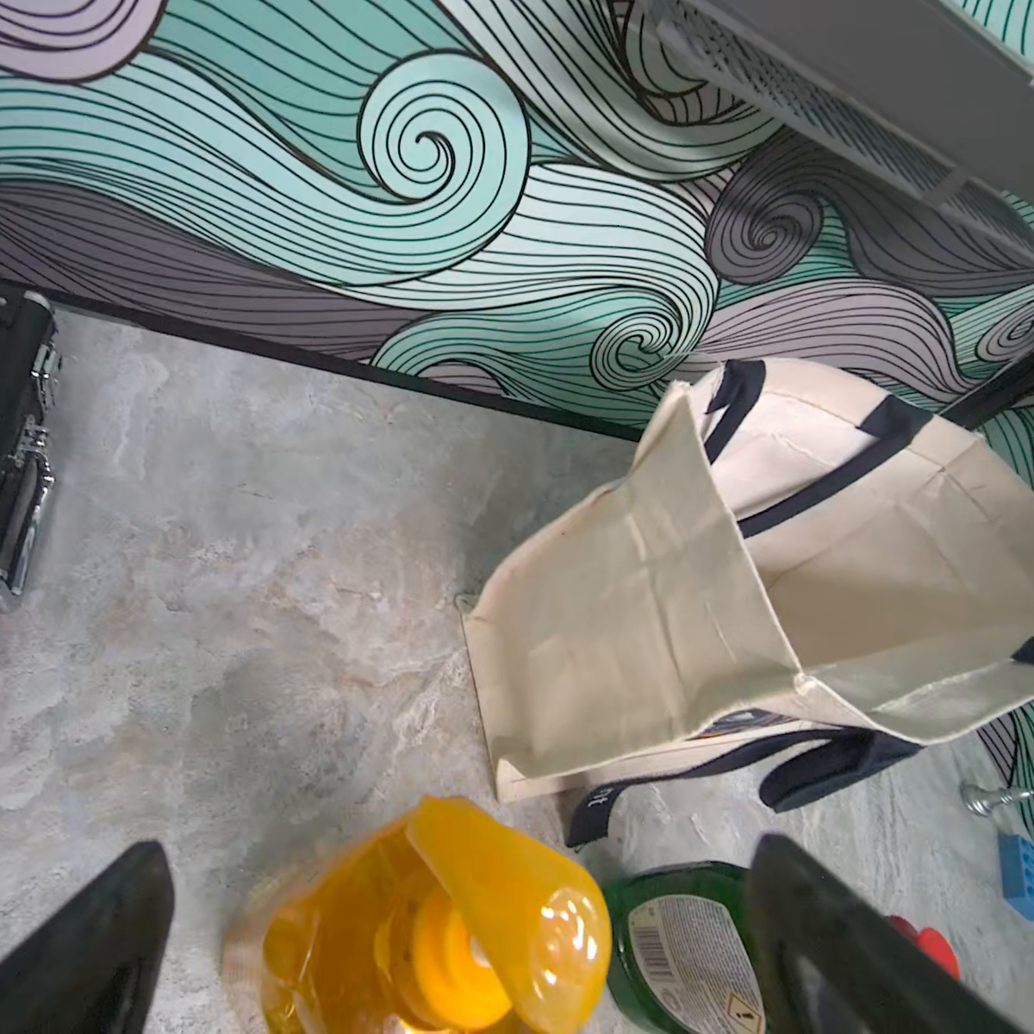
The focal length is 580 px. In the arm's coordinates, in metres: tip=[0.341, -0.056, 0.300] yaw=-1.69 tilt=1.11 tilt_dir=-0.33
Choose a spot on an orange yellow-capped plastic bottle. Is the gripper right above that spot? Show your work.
Orange yellow-capped plastic bottle: pixel (414, 953)
Going straight down, the gripper lands at: (317, 900)
Gap right in the picture ≈ 0.020 m
Gap up in the picture ≈ -0.013 m
Picture right, in the arm's axes = (cos(yaw), sin(yaw)) = (cos(-1.69), sin(-1.69)) = (-0.119, -0.993)
Picture up, in the arm's axes = (-sin(yaw), cos(yaw)) = (0.993, -0.119)
Move = gap right × picture right + gap up × picture up = 0.020 × (-0.119, -0.993) + (-0.013) × (0.993, -0.119) = (-0.015, -0.018) m
Goal = tip + move = (0.341, -0.056) + (-0.015, -0.018) = (0.326, -0.074) m
Distance to move = √((-0.015)² + (-0.018)²) = 0.023 m
Lined up (within 0.02 m)? 0.023 ≥ 0.02, so no
